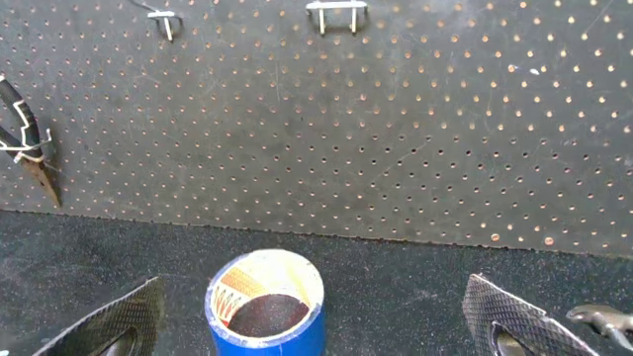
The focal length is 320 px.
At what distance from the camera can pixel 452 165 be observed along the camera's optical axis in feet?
1.031

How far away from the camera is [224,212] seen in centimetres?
38.1

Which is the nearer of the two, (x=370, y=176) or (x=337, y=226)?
(x=370, y=176)

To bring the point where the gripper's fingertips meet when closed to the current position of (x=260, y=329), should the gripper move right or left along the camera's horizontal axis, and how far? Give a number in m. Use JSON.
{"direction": "left", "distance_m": 0.045}

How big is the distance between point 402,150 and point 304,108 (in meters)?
0.105

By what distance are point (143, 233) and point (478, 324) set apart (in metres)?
0.388

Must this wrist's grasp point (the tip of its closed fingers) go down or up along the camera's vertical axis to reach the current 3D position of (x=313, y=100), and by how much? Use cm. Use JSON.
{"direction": "up", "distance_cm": 10.9}

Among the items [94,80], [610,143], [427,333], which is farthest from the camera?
[94,80]

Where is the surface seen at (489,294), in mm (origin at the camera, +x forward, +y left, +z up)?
(88, -47, -31)

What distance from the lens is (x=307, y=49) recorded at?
300 mm

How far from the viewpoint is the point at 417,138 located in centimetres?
30.9

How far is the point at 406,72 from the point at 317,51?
3.29 inches

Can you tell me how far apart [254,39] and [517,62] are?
23.4 centimetres

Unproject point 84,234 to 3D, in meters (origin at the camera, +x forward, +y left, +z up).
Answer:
(0.390, 0.279, -0.065)

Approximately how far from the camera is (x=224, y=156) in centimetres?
35.5

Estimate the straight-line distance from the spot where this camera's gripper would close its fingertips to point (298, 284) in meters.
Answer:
0.187

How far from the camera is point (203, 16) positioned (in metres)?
0.307

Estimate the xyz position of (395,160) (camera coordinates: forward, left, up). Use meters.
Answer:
(0.321, -0.080, 0.020)

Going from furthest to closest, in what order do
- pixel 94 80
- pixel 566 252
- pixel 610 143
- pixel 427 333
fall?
pixel 94 80
pixel 566 252
pixel 610 143
pixel 427 333

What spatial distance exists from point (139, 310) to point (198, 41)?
297 millimetres

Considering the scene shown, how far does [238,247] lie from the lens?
35.7cm

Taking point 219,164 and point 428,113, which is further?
point 219,164

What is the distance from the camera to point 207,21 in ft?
1.009

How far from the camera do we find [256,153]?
34.7 centimetres

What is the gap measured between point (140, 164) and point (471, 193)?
0.366 meters

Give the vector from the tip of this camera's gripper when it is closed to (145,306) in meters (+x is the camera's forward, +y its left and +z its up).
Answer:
(-0.014, 0.045, -0.003)
